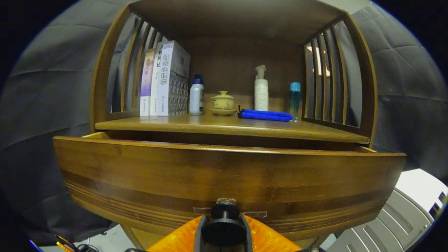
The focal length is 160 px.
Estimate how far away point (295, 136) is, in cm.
21.8
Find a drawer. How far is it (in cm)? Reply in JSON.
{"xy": [228, 176], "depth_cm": 13.6}
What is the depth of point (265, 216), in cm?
14.6
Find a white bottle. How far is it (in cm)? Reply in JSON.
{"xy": [196, 95], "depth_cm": 42.2}
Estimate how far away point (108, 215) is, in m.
0.160
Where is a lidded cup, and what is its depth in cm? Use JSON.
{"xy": [222, 102], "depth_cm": 42.8}
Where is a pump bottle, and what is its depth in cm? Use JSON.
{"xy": [261, 90], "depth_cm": 44.9}
